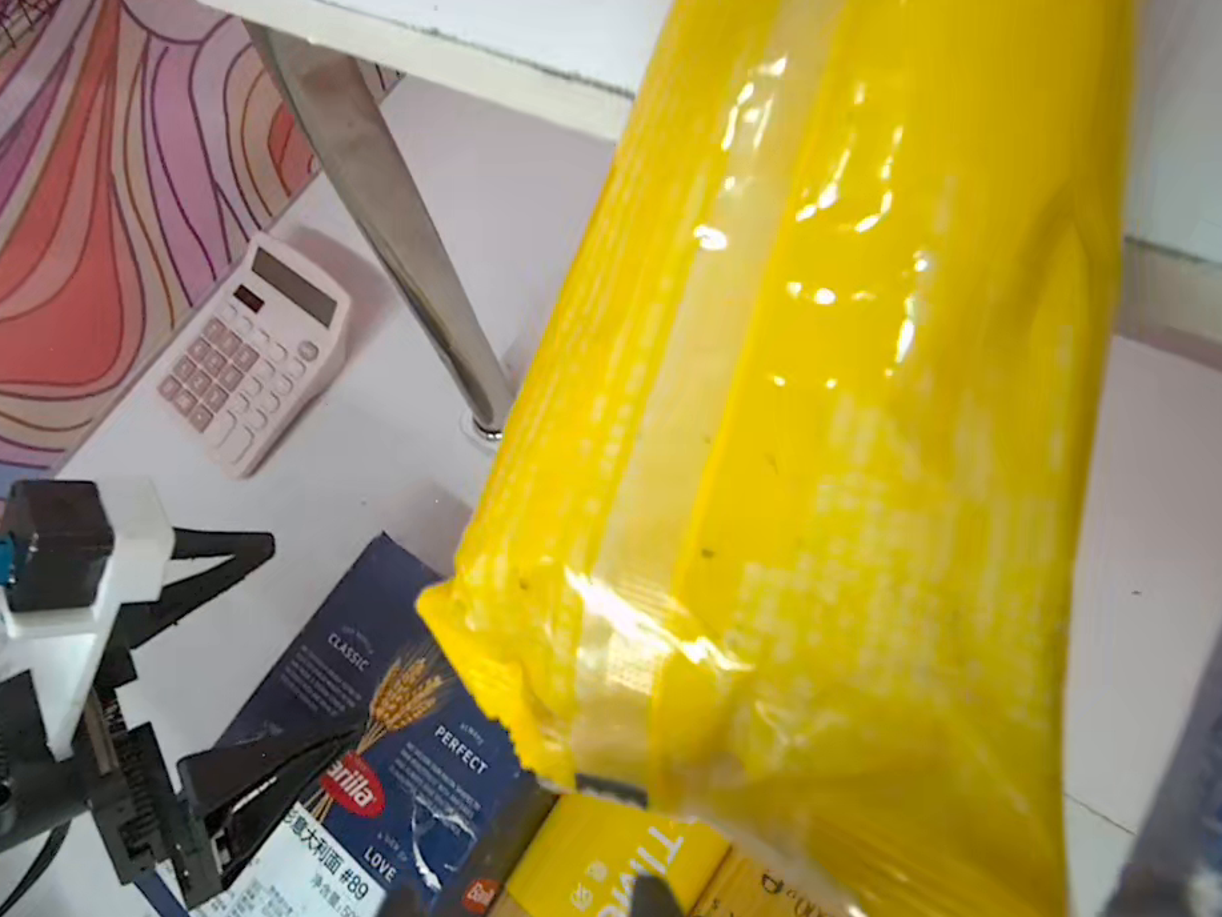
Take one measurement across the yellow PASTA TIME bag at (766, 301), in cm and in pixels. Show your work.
Actual span ≈ 7.7 cm
Edges: (566, 287), (1110, 327)
Span in pixels = sqrt((1110 - 566)^2 + (327 - 287)^2) = 545 px
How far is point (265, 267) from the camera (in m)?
0.66
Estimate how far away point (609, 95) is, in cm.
19.3
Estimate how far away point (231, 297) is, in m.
0.67
